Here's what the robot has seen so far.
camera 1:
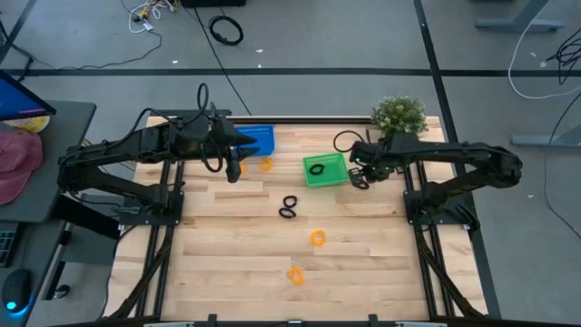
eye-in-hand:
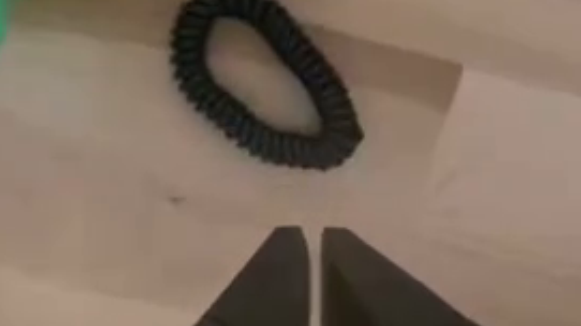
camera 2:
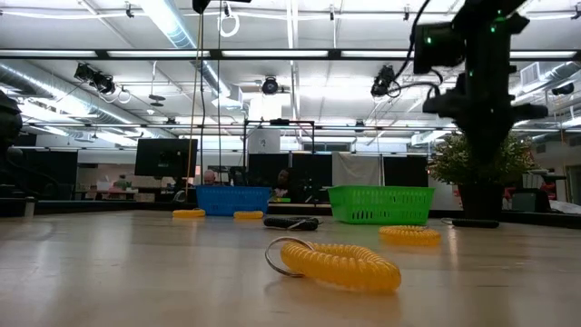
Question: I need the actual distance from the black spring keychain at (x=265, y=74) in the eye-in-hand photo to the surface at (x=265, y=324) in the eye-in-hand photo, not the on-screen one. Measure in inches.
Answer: 5

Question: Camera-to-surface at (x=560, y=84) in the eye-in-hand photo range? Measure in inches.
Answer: 8

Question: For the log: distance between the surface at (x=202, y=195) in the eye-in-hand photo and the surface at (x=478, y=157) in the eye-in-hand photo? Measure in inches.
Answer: 3

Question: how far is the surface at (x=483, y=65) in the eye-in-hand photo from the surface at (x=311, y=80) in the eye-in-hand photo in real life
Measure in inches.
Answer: 2

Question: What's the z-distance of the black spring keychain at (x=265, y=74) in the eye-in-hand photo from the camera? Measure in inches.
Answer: 8

